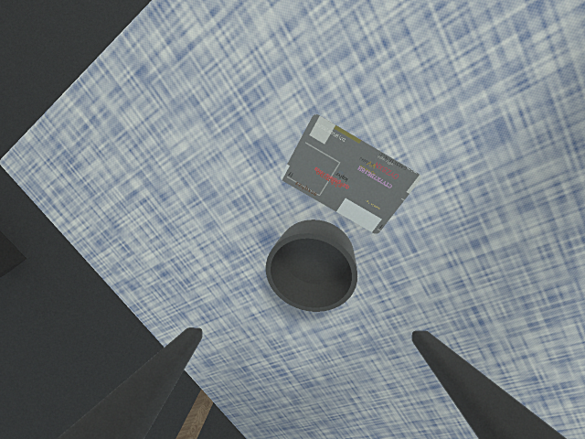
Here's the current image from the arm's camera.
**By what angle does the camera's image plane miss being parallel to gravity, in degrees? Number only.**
63

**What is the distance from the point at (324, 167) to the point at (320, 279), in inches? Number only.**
4

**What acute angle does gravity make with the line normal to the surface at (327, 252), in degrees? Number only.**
0

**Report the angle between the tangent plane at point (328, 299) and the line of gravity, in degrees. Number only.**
4

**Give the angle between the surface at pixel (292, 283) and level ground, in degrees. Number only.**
84

